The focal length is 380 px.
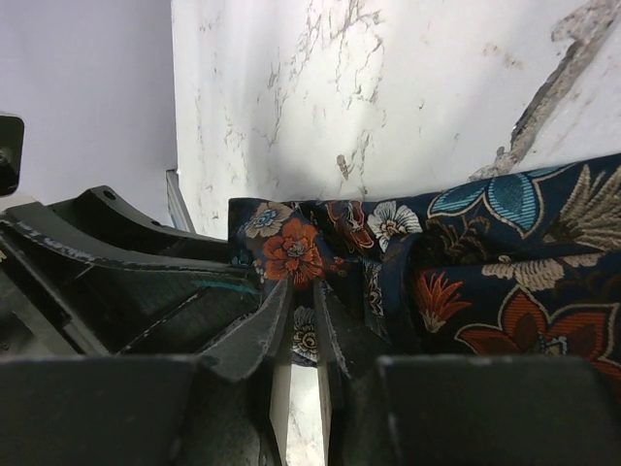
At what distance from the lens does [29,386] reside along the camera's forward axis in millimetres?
32

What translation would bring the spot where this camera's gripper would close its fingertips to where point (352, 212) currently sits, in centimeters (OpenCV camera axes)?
(1.8, -2.9, -1.1)

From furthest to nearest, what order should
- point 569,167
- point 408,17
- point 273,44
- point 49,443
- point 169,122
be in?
point 169,122, point 273,44, point 408,17, point 569,167, point 49,443

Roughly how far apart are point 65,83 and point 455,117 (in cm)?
45.3

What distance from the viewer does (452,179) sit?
0.104 meters

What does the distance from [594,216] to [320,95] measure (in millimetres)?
110

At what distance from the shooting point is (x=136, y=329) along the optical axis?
0.173 m

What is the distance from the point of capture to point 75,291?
0.534 feet

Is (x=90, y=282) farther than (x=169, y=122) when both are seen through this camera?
No

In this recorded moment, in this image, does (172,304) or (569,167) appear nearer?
(569,167)

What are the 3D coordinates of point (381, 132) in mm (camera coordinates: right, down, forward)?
(24, -33, 125)

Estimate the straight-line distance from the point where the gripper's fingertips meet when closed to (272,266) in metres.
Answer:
0.016

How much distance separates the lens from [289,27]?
0.162 metres

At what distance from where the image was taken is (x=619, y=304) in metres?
0.066

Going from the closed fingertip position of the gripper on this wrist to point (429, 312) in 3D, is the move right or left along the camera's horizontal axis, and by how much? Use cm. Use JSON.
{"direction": "right", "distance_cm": 3.4}

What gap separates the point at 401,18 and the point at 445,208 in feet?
0.186

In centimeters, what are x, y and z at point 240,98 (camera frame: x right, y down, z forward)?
(-4.2, -8.3, 23.3)

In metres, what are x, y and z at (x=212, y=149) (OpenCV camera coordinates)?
(-0.079, -0.071, 0.315)

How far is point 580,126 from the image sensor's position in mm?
74

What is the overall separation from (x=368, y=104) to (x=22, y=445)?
0.124 meters

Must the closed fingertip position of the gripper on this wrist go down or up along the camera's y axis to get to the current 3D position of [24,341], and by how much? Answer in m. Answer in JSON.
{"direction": "down", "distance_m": 0.030}

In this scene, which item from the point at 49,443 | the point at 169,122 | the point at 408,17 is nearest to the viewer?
the point at 49,443

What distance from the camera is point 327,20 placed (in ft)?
0.454

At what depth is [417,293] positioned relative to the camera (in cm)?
10.3

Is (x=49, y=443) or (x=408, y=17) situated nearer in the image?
(x=49, y=443)

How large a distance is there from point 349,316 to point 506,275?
40 millimetres
